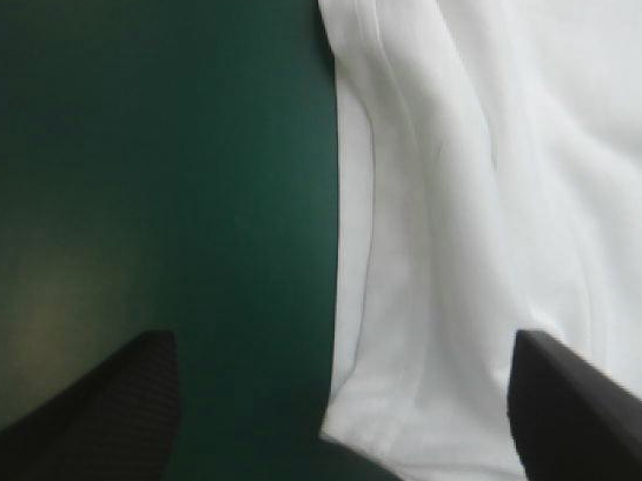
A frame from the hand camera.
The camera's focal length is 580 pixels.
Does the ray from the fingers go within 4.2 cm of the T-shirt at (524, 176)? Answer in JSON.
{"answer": false}
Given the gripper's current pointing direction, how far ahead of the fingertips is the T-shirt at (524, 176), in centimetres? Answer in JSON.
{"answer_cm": 9.1}
